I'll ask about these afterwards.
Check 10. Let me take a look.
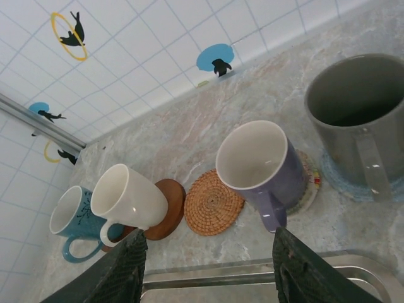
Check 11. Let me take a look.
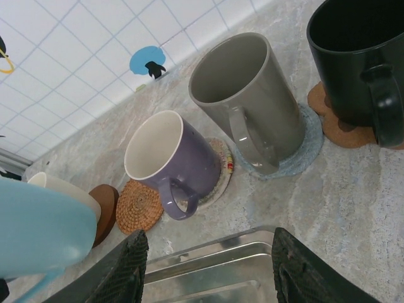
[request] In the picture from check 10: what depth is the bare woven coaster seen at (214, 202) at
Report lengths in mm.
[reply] ~376 millimetres
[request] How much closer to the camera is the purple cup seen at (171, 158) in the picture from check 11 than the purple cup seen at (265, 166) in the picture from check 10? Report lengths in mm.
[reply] 108 millimetres
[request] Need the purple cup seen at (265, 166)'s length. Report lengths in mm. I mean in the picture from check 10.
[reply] ~118 millimetres
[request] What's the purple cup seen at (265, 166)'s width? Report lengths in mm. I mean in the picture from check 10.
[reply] ~74 millimetres
